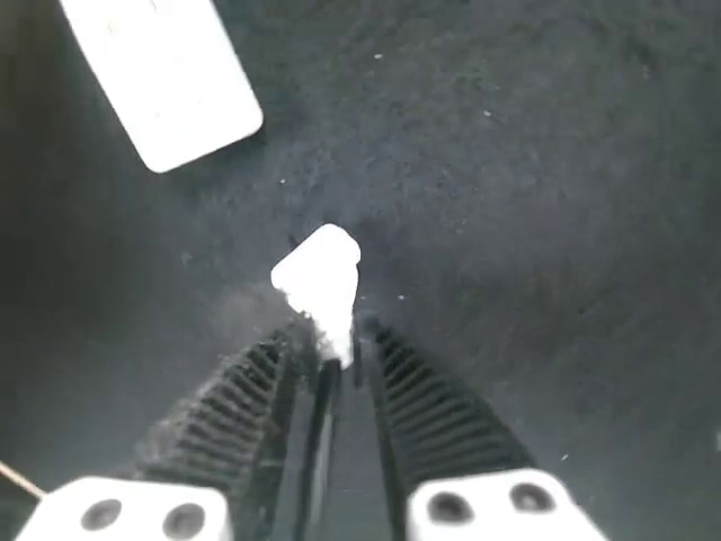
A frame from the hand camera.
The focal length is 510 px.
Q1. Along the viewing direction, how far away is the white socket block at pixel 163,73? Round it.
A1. roughly 12 cm

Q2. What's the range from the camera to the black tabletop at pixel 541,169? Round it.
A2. roughly 15 cm

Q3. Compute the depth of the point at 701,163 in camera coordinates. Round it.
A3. roughly 14 cm

